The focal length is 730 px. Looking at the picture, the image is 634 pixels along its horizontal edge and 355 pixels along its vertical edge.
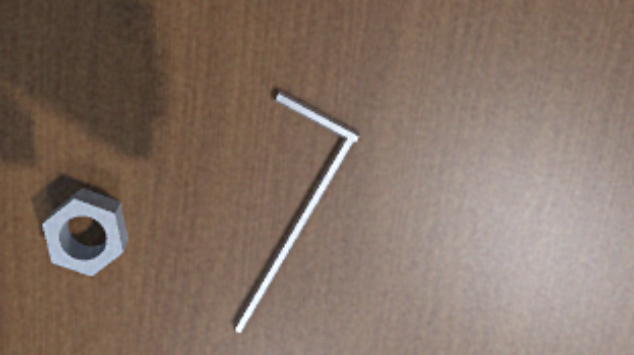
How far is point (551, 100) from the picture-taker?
202mm

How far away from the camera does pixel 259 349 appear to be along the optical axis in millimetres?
215

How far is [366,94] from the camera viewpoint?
7.74 inches

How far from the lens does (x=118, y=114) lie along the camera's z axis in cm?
19.1

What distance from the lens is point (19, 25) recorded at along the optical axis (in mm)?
182

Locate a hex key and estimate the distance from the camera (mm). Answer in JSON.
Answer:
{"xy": [307, 205], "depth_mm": 201}

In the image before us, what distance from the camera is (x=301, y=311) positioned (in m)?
0.213

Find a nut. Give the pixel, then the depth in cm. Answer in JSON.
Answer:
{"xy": [80, 252], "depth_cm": 19.5}

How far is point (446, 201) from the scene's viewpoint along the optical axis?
20.7 cm

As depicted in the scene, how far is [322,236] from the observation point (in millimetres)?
207

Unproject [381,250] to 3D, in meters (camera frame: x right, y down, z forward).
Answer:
(0.018, 0.021, 0.210)
